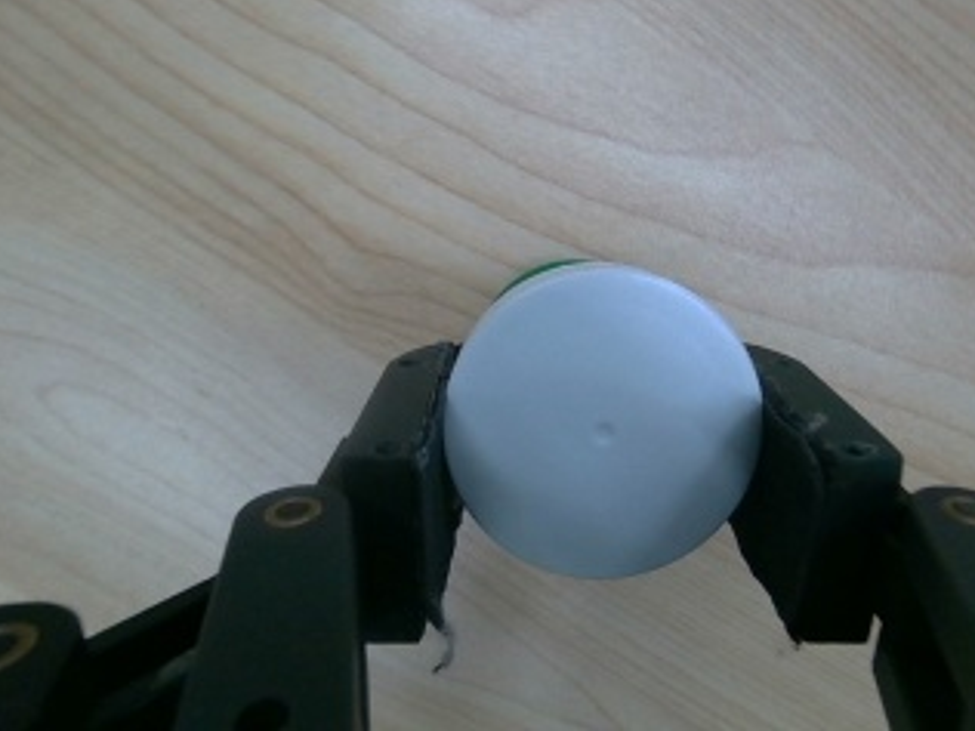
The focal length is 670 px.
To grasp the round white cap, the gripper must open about 1.5 inches.
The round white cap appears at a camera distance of 3.2 inches.
